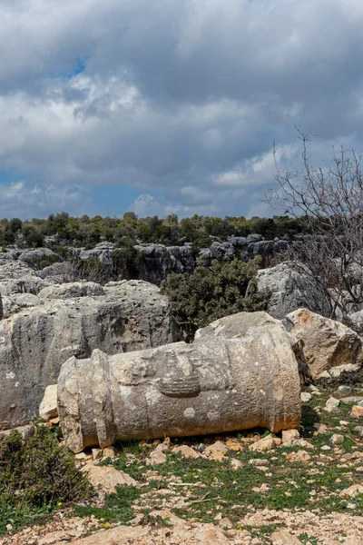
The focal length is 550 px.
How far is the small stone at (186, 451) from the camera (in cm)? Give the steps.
Endpoints: (174, 446), (199, 456)
Physical size ~ 28.0 cm
Apparent size = sqrt((199 - 174)**2 + (456 - 446)**2) = 27 px
Depth = focal length * physical size / apparent size = 550 * 28.0 / 27 = 570.4 cm
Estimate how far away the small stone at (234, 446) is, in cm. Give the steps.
Endpoints: (226, 442), (243, 450)
Physical size ~ 19.6 cm
Apparent size = sqrt((243 - 226)**2 + (450 - 442)**2) = 19 px
Depth = focal length * physical size / apparent size = 550 * 19.6 / 19 = 567.4 cm
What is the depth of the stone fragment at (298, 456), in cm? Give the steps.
Endpoints: (286, 455), (310, 457)
Physical size ~ 23.7 cm
Apparent size = sqrt((310 - 286)**2 + (457 - 455)**2) = 24 px
Depth = focal length * physical size / apparent size = 550 * 23.7 / 24 = 543.1 cm
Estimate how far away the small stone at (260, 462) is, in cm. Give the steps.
Endpoints: (248, 462), (269, 462)
Physical size ~ 19.7 cm
Apparent size = 269 - 248 = 21 px
Depth = focal length * physical size / apparent size = 550 * 19.7 / 21 = 516.0 cm
